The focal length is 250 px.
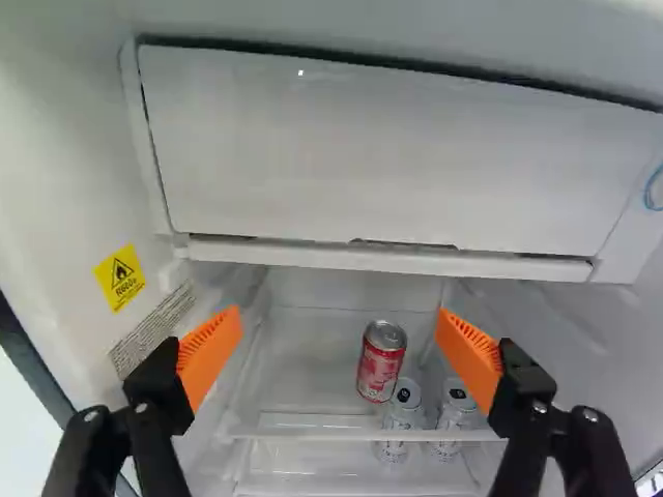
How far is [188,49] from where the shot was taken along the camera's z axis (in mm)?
121

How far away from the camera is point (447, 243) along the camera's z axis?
0.186m

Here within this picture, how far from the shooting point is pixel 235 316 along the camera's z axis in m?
0.170

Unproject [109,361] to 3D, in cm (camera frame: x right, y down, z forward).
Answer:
(-13.5, 6.0, 14.2)

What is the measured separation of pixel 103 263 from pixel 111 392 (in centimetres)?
7.9

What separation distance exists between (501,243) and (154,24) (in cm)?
25.1

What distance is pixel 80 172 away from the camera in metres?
0.116

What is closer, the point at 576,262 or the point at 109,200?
the point at 109,200

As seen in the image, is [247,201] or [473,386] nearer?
[473,386]

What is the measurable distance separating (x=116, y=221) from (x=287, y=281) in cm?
37.4

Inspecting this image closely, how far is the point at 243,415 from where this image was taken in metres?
0.376

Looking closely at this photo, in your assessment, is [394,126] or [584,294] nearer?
[394,126]

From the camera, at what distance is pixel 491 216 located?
0.175 meters

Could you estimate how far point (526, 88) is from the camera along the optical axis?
0.442 ft

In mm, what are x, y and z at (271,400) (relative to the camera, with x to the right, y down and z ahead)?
(-140, 285, 499)

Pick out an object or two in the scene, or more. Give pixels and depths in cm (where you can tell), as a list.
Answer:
- fridge side wall (71,206): 11.4 cm
- clear shelf (321,422)
- red can (380,366): 31.2 cm

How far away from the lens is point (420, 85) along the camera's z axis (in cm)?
13.3

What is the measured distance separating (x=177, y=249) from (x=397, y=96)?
182mm
